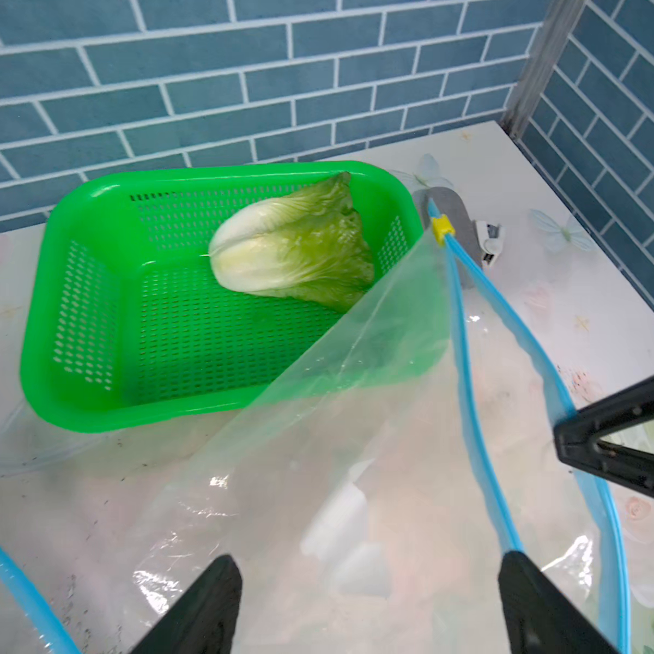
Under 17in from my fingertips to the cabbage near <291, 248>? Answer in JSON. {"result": true}
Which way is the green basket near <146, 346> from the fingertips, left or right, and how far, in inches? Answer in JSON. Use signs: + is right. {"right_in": -9.8}
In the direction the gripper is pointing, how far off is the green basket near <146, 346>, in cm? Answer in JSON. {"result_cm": 30.6}
